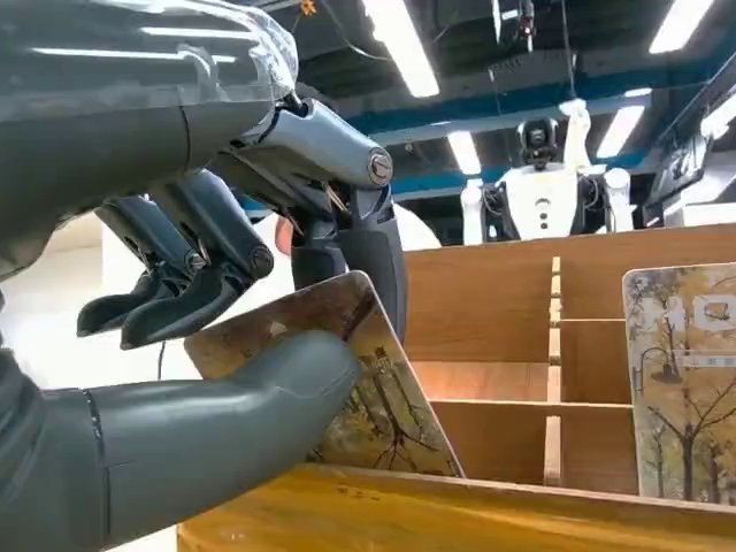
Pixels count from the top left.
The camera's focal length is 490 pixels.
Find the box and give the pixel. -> column 496, row 288
